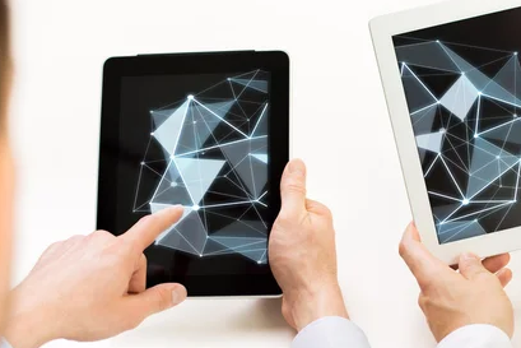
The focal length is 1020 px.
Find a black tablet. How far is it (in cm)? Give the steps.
Location: (196, 163)
Edge pixels: (186, 54), (214, 293)
Span in pixels = sqrt((214 - 186)**2 + (293 - 54)**2) = 241 px
Actual span ~ 23.5 cm
Distance from the camera = focal length * actual span / span in pixels = 1020 * 23.5 / 241 = 99.5 cm
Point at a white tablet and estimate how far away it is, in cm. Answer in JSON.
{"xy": [493, 121], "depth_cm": 98.8}
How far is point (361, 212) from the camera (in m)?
1.049
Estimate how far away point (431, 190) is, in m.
0.981
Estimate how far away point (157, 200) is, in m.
0.994
